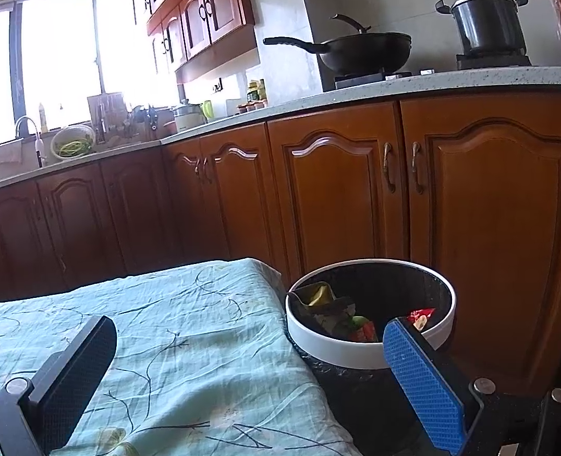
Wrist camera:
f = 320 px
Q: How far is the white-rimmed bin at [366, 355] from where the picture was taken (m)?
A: about 0.269 meters
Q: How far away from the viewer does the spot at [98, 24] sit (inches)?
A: about 71.7 inches
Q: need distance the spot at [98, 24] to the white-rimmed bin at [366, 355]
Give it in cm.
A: about 272.3 centimeters
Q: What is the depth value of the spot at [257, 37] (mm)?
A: about 1294 millimeters
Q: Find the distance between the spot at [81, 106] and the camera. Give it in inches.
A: about 70.1 inches
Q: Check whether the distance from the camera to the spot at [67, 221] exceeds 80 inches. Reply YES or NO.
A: NO
